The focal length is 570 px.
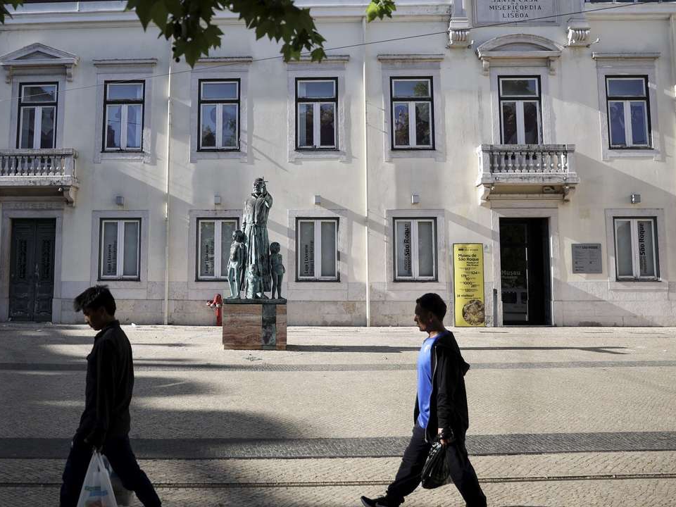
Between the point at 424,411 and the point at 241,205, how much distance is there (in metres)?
14.3

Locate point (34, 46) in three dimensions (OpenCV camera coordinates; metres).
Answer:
(-9.78, -6.70, 17.26)

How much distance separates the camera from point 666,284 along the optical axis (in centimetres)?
1798

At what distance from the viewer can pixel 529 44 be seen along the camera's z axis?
18.2 m

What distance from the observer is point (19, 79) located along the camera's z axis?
17431 mm

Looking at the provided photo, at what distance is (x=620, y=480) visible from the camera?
4679 mm

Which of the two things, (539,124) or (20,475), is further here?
(539,124)

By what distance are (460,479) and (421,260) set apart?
14206 millimetres

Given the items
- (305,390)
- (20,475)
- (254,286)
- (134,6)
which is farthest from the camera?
(254,286)

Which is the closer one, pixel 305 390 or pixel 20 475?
pixel 20 475

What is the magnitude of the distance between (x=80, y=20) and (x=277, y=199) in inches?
345

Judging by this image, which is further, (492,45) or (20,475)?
(492,45)

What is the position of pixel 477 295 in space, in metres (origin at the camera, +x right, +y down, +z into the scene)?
(4.11, 1.26, 17.51)

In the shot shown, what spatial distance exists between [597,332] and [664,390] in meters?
8.59

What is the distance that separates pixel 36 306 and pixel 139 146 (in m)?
6.04

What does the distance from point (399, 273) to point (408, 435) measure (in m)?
12.0

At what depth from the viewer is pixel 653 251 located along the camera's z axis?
18165mm

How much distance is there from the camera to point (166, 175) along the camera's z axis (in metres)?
17.3

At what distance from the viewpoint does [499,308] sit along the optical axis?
17.6 metres

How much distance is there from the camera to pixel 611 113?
1849 centimetres

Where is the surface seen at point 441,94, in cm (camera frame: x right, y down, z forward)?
(319, -495, 1810)

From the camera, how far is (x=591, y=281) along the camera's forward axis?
17.8m

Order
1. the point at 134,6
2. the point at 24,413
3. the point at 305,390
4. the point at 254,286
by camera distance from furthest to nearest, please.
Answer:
1. the point at 254,286
2. the point at 305,390
3. the point at 24,413
4. the point at 134,6
